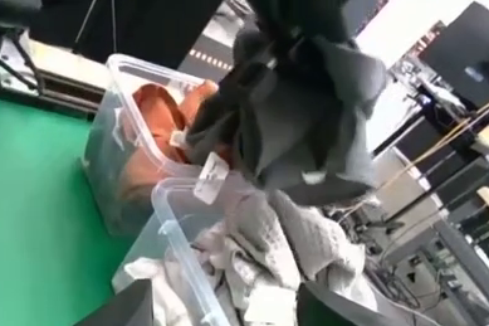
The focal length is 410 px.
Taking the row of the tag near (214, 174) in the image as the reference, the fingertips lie below it.
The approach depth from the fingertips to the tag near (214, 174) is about 24 centimetres.
